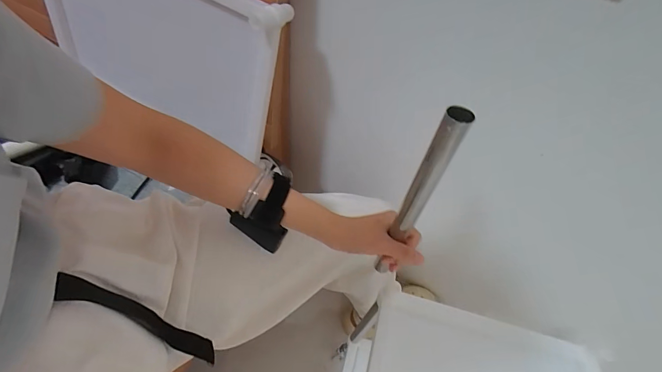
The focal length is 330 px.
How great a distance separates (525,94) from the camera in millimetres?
439

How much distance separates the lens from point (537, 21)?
38.1 centimetres

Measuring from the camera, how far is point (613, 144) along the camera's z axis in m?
0.474

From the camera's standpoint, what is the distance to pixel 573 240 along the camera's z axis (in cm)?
56.6

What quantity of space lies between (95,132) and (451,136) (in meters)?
0.301

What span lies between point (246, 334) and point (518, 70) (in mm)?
513

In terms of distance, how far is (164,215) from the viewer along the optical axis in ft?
1.430

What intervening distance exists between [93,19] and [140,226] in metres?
0.410

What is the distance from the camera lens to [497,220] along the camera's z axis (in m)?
0.572

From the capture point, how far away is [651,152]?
0.473 meters

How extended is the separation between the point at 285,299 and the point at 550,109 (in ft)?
1.474

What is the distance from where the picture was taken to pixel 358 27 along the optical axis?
1.781 ft

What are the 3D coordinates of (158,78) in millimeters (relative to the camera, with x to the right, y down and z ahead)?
(-324, -202, 624)

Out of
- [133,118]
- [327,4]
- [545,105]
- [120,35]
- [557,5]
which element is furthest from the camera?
[120,35]

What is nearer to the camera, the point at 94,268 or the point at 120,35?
the point at 94,268

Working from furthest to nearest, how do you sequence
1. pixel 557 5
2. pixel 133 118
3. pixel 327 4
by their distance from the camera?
pixel 327 4, pixel 557 5, pixel 133 118

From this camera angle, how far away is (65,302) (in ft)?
0.945

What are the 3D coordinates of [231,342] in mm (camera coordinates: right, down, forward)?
(-142, 223, 473)

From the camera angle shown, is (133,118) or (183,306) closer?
(133,118)

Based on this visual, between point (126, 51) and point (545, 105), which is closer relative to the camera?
point (545, 105)

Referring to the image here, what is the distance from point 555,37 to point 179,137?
43.6 cm

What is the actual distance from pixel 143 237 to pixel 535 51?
0.515 m

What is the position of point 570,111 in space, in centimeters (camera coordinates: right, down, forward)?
(32.2, -10.0, 44.8)
